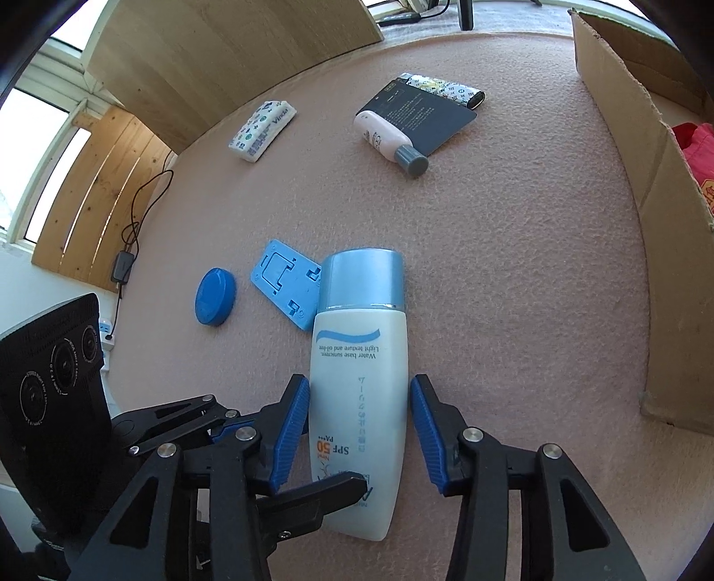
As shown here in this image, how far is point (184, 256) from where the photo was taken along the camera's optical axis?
28.4 centimetres

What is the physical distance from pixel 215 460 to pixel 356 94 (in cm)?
28.8

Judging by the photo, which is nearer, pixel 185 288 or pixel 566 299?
pixel 566 299

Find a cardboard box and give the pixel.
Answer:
[661,233]

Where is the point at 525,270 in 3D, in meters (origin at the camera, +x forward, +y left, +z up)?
(0.111, -0.078, 0.019)

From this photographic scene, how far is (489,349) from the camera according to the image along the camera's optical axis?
113 millimetres

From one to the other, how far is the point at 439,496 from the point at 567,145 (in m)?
0.206

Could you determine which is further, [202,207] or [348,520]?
[202,207]

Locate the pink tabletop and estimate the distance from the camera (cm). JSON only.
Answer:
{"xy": [513, 291], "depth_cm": 11.2}

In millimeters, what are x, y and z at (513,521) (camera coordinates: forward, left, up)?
(84, -72, -98)

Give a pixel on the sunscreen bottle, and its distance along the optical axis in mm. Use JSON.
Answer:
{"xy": [359, 393], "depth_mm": 110}

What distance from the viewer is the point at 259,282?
0.189m

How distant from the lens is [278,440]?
3.01 inches

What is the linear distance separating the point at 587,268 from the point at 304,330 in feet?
0.507

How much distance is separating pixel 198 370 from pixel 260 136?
239 mm

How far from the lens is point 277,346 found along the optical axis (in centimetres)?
17.3

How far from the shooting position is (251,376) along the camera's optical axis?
179 mm

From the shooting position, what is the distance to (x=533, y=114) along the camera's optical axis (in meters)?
0.120

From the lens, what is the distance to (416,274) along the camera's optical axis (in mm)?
138

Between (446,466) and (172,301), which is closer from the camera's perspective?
(446,466)
